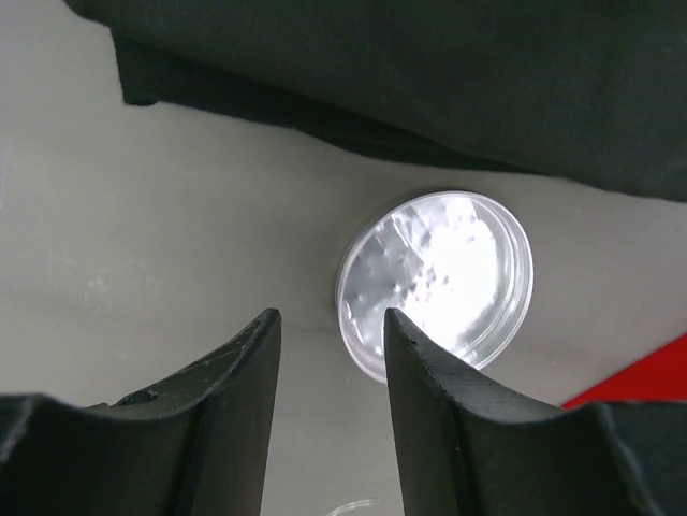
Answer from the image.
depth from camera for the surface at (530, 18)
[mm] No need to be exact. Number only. 112
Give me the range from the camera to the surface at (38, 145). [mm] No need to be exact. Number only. 132
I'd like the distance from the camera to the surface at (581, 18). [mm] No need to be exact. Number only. 116
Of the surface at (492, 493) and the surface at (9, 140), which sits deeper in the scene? surface at (9, 140)
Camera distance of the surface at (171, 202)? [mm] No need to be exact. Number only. 147
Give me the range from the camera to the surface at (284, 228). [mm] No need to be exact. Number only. 160
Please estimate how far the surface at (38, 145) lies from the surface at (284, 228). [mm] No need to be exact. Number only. 83
